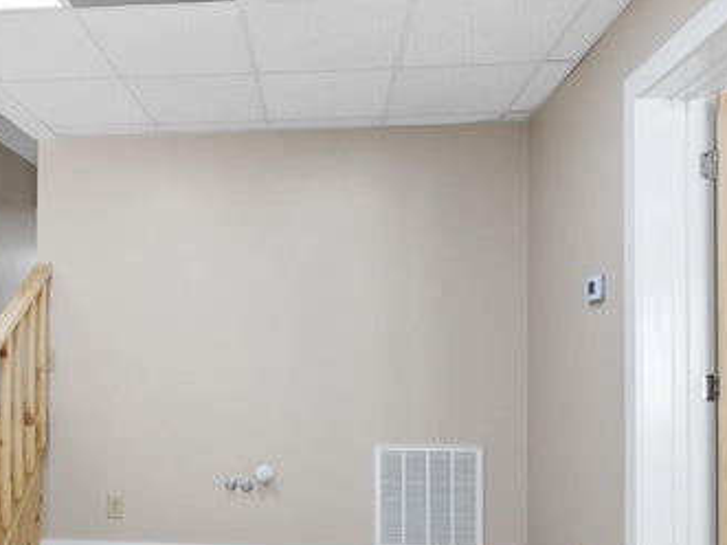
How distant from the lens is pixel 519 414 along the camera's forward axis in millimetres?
3453

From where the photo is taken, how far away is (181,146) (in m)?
3.51

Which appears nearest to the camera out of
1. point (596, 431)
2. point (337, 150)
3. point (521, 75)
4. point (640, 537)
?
point (640, 537)

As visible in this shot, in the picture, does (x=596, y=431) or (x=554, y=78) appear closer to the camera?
(x=596, y=431)

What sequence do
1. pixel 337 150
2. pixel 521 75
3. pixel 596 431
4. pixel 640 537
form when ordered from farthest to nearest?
pixel 337 150, pixel 521 75, pixel 596 431, pixel 640 537

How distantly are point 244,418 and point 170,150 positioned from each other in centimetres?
151

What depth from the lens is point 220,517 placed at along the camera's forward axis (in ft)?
10.6

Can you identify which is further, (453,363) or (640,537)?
(453,363)

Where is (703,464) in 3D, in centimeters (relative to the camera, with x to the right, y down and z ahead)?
(105, 62, 221)

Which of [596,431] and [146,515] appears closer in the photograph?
[596,431]

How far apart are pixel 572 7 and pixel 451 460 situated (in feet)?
6.81

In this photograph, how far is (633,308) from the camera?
7.50ft

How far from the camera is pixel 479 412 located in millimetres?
3442

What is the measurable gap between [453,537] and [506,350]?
1.00 m

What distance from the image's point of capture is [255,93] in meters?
3.01

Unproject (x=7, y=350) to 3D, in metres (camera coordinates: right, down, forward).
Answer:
(-1.72, 0.37, 2.87)

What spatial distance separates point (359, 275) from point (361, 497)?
117 centimetres

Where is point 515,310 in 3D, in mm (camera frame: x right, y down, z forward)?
(750, 218, 3527)

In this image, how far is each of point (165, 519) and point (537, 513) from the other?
1.88 m

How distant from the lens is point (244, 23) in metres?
2.39

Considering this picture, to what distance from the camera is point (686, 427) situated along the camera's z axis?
87.2 inches

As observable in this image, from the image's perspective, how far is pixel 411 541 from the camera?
3.29 meters

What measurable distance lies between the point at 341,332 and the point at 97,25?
1.85 m
